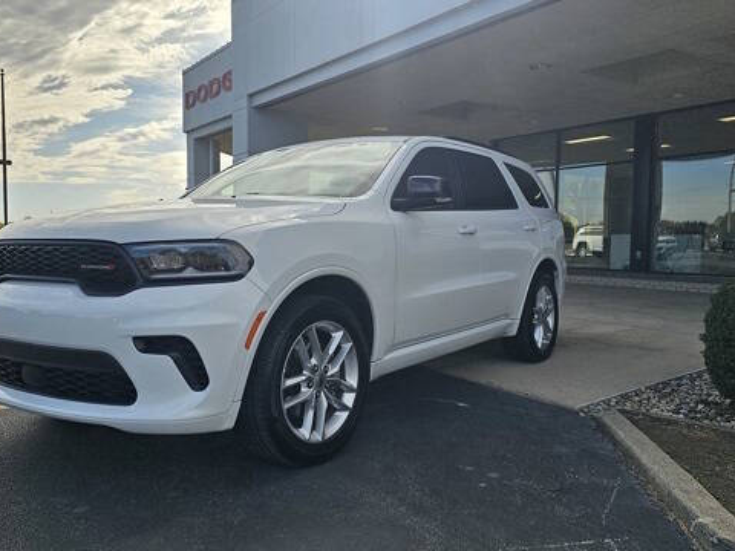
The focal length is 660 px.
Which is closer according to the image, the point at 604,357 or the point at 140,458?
the point at 140,458

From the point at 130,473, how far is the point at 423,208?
7.32ft

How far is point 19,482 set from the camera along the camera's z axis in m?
3.13

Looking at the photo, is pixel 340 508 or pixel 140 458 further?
pixel 140 458

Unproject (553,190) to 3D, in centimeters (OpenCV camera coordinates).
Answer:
(484, -222, 1719)

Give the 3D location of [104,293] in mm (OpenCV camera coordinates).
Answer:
(-1150, 77, 2854)

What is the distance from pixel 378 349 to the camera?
384 cm

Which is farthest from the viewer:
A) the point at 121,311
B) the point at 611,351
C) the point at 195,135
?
the point at 195,135

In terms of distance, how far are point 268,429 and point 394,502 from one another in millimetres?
671

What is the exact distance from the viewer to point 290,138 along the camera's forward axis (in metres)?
16.5

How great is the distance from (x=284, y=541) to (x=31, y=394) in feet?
4.65

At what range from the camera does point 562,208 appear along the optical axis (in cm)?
1707

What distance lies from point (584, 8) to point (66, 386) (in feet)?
26.7

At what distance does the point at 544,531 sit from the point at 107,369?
197 centimetres

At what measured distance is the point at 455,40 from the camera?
32.7 ft

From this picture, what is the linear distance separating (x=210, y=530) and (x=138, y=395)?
2.11 feet

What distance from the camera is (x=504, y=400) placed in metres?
4.73

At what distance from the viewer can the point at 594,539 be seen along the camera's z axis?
8.87ft

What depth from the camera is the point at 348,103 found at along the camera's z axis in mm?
14783

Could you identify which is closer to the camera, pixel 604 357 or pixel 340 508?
pixel 340 508

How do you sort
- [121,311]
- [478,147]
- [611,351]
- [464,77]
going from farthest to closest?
[464,77]
[611,351]
[478,147]
[121,311]

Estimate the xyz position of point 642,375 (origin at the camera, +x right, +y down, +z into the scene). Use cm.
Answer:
(228, 83, 550)

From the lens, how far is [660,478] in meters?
3.18
